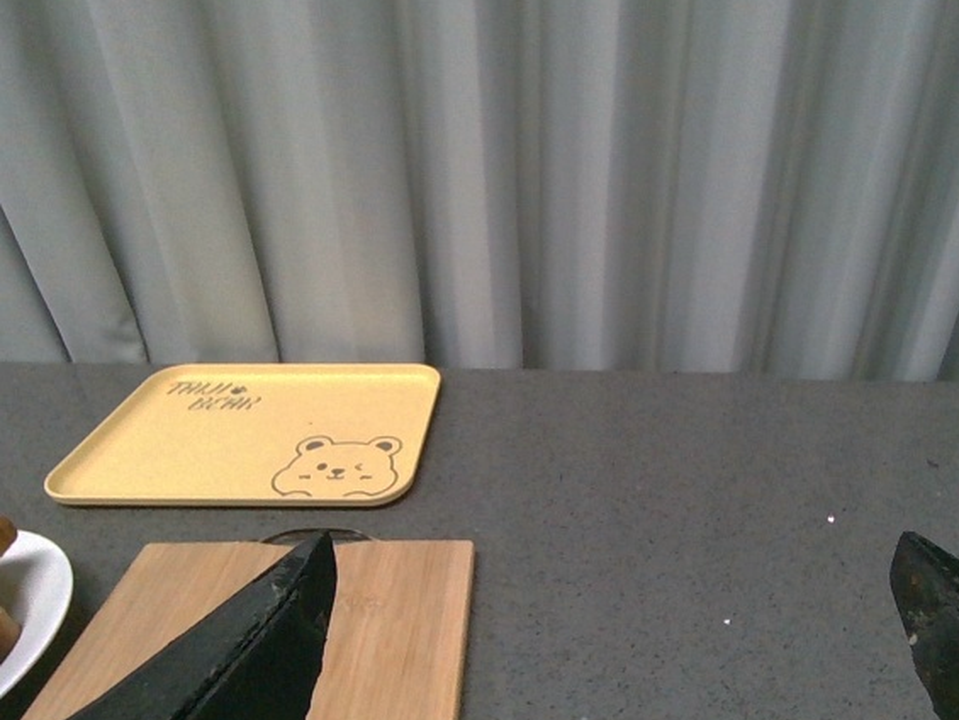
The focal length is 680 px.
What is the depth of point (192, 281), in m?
0.690
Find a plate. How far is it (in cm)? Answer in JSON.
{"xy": [36, 571], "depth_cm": 45.5}
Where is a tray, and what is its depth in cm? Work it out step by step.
Position in the image: (277, 435)
Edge pixels: (89, 435), (425, 435)
Span in pixels = 425 − 89 = 336 px
Actual span ≈ 31.2 cm
Distance from the camera = focal length × actual span / span in pixels = 680 × 31.2 / 336 = 63.1 cm
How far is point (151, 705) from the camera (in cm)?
6.5
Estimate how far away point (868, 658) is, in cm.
41.8
